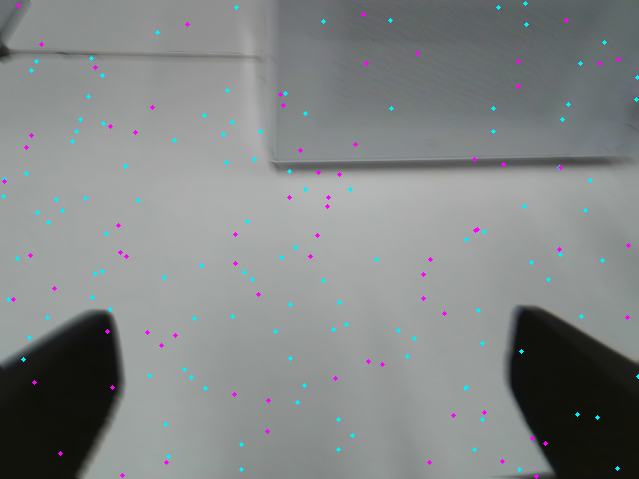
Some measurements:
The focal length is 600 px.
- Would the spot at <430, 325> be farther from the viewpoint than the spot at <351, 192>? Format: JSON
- {"value": false}
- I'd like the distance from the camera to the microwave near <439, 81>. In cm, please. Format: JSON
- {"value_cm": 55.0}
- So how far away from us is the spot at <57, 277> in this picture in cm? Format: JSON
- {"value_cm": 49.2}
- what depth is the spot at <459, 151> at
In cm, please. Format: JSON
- {"value_cm": 62.1}
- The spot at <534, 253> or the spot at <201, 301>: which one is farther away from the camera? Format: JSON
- {"value": "spot at <534, 253>"}
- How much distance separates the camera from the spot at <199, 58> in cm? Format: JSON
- {"value_cm": 78.2}
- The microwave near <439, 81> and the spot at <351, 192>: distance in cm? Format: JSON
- {"value_cm": 13.2}
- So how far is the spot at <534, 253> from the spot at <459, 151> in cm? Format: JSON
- {"value_cm": 13.3}
